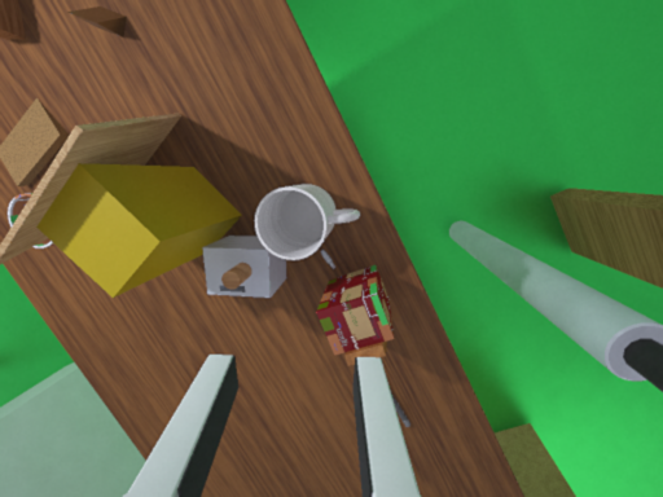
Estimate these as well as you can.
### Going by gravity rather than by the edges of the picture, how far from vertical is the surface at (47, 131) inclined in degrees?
77°

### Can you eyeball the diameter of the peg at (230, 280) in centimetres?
2.3 centimetres

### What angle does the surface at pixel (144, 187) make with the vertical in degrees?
0°

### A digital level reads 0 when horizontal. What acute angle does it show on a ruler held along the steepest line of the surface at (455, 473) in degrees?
0°

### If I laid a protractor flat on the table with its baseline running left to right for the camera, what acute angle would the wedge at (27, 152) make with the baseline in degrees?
38°

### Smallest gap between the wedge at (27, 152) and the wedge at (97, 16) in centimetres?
14.8 centimetres

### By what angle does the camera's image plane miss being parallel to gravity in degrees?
74°

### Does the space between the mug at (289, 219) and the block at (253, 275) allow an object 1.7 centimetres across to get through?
no

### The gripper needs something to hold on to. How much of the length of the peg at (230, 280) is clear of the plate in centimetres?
3.8 centimetres

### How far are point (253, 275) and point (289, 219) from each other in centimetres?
10.2 centimetres

